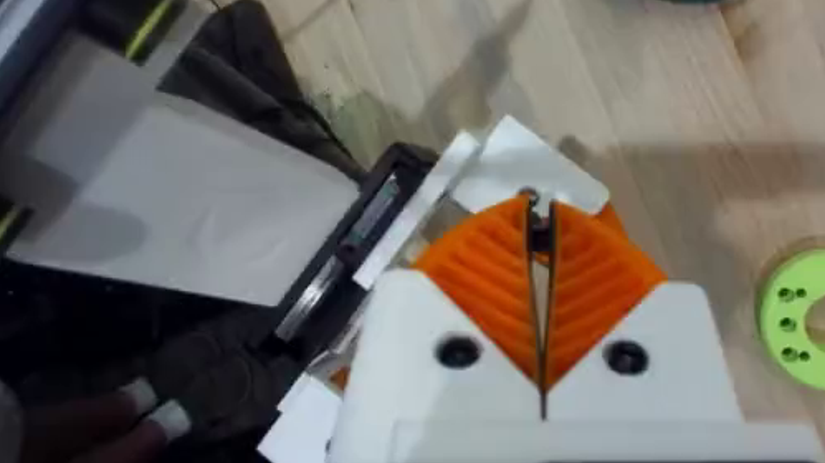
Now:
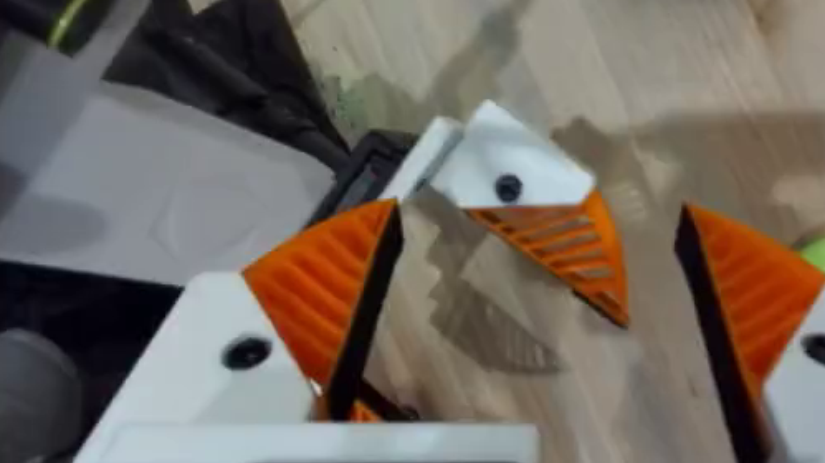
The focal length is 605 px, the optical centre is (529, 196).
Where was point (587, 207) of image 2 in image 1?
[603, 218]
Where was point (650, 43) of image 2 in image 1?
[637, 67]
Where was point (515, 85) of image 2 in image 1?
[505, 105]
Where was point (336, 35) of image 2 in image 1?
[327, 54]
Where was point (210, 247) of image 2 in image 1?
[239, 252]
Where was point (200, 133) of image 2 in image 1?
[240, 137]
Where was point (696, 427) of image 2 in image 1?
hidden
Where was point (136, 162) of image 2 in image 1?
[179, 164]
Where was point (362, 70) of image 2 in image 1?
[354, 88]
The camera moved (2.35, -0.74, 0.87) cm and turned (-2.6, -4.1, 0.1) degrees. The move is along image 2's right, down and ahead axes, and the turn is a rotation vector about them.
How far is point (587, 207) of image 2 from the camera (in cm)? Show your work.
Same point in image 1: (603, 218)
Lens distortion: small
Without the rotation = (603, 218) rotated by (2.6, 4.1, -0.1) degrees = (647, 190)
Shift in x = 647 - 587 = 60 px
Pixels from centre = 647 - 529 = 118 px
Depth = (focal length * move right - pixels from centre * move ahead) / shift = (605 * 2.35 - 118 * 0.87) / 60 = (1421.75 - 102.66) / 60 = 1319.09 / 60 = 22.0 cm
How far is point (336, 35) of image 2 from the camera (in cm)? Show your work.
Same point in image 1: (327, 54)
Lens distortion: small
Without the rotation = (327, 54) rotated by (2.6, 4.1, -0.1) degrees = (372, 28)
Shift in x = 372 - 336 = 36 px
Pixels from centre = 372 - 529 = -157 px
Depth = (focal length * move right - pixels from centre * move ahead) / shift = (605 * 2.35 - (-157) * 0.87) / 36 = (1421.75 - (-136.59)) / 36 = 1558.34 / 36 = 43.3 cm
